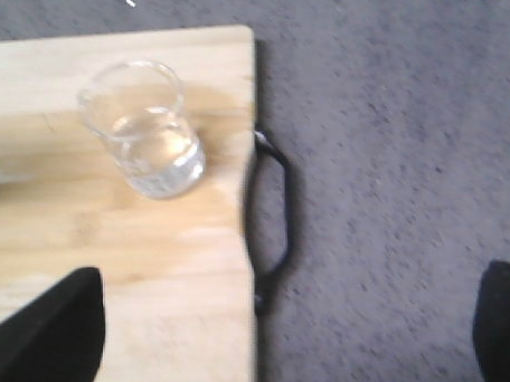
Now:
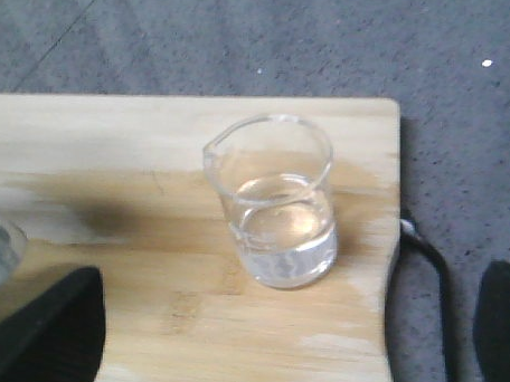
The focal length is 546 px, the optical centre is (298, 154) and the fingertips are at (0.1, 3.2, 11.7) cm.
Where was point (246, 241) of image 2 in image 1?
[126, 168]
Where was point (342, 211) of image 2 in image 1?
[207, 130]
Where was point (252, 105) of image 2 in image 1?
[124, 41]
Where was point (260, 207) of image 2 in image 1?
[132, 139]
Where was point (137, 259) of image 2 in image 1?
[41, 191]
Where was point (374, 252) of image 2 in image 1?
[233, 161]
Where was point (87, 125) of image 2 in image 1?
out of view
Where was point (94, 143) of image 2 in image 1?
out of view
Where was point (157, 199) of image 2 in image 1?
[50, 138]
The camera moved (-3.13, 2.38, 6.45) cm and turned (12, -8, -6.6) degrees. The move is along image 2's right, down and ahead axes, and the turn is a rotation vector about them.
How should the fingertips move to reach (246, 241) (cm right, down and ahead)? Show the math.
In image 1: (126, 168)
Lens distortion: small
Without the rotation = (126, 168) rotated by (-12, 8, 6.6) degrees = (197, 267)
Disparity in x = 197 - 246 = -49 px
Pixels from centre = 197 - 298 = -101 px
Depth = (focal length · move right - pixels from centre · move ahead) / disparity = (546 · (-3.13) - (-101) · 6.45) / (-49) = (-1708.98 - (-651.45)) / (-49) = -1057.53 / (-49) = 21.6 cm
Right of the camera = (x - centre x) · depth / focal length = (246 - 298) · 21.6 / 546 = -2.1 cm
Down from the camera = (y - centre y) · depth / focal length = (241 - 154) · 21.6 / 546 = 3.4 cm
Offset = (right, down, depth) - fingertips = (-2.1, 3.4, 21.6) - (0.1, 3.2, 11.7) = (-2.2, 0.2, 9.9) cm
Between the fingers? no
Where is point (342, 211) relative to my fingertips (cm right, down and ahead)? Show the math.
In image 1: (207, 130)
Lens distortion: small
Without the rotation = (207, 130) rotated by (-12, 8, 6.6) degrees = (280, 239)
Disparity in x = 280 - 342 = -62 px
Pixels from centre = 280 - 298 = -18 px
Depth = (focal length · move right - pixels from centre · move ahead) / disparity = (546 · (-3.13) - (-18) · 6.45) / (-62) = (-1708.98 - (-116.1)) / (-62) = -1592.88 / (-62) = 25.7 cm
Right of the camera = (x - centre x) · depth / focal length = (342 - 298) · 25.7 / 546 = 2.1 cm
Down from the camera = (y - centre y) · depth / focal length = (211 - 154) · 25.7 / 546 = 2.7 cm
Offset = (right, down, depth) - fingertips = (2.1, 2.7, 25.7) - (0.1, 3.2, 11.7) = (2.0, -0.5, 14.0) cm
Between the fingers? no
